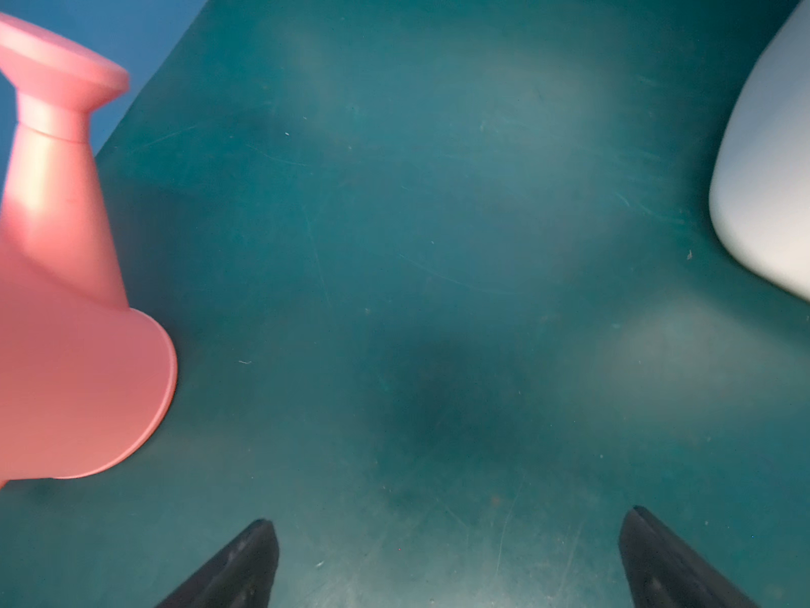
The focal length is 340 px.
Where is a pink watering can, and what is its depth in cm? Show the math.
Position in the image: (70, 362)
Endpoints: (70, 41), (70, 477)
Apparent size = 477 - 41 = 436 px
Real size: about 18.6 cm
Distance = focal length * real size / apparent size = 340 * 18.6 / 436 = 14.5 cm
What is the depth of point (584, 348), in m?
0.207
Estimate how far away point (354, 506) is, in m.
0.184
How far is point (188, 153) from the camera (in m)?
0.248
